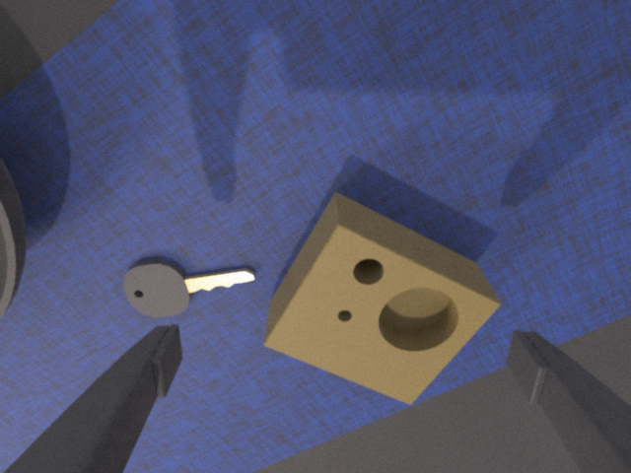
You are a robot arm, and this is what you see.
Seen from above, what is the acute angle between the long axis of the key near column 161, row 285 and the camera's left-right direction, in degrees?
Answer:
10 deg
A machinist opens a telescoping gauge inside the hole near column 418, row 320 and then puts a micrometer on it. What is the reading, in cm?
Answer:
3.0 cm
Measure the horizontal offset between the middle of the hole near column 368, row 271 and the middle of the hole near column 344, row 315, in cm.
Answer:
2.1 cm
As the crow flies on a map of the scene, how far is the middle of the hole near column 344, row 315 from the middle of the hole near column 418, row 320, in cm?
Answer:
2.8 cm
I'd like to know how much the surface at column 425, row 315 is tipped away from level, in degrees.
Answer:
0 deg
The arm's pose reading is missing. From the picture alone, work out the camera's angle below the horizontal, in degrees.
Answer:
63 deg
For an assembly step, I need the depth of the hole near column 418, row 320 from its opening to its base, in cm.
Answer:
1.3 cm
